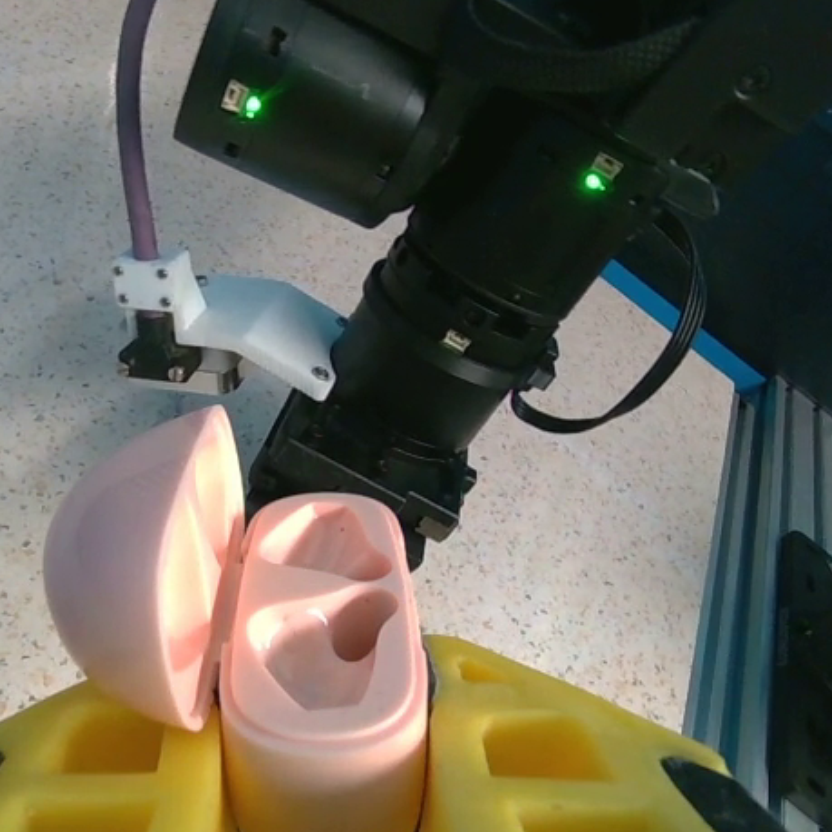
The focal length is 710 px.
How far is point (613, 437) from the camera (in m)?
0.466
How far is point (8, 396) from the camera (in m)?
0.296
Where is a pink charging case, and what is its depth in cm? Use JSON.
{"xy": [176, 604], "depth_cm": 6.3}
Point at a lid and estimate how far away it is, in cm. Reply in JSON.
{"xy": [144, 537], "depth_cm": 6.3}
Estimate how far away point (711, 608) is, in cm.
40.9
